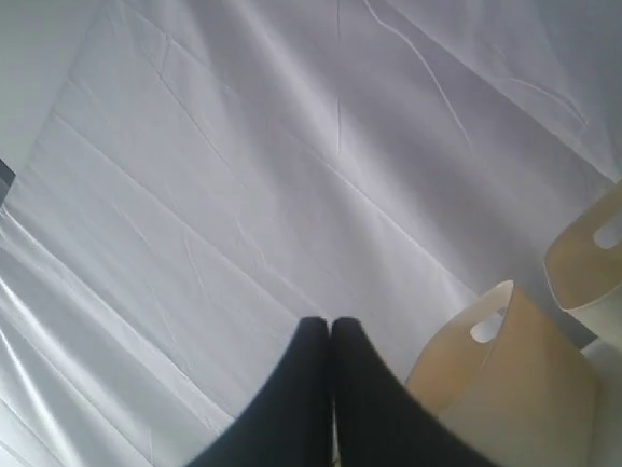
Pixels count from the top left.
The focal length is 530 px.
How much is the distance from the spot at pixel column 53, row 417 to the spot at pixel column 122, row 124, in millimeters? Somewhere around 584 mm.
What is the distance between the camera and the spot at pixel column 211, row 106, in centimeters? 82.1 cm from the camera.
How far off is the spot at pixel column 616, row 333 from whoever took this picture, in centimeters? I'd estimate 39.4 cm.
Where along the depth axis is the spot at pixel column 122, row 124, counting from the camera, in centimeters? 87.0 cm.
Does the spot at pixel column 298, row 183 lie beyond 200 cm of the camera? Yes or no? No.
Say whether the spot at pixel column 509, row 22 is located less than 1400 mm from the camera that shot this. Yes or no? Yes.
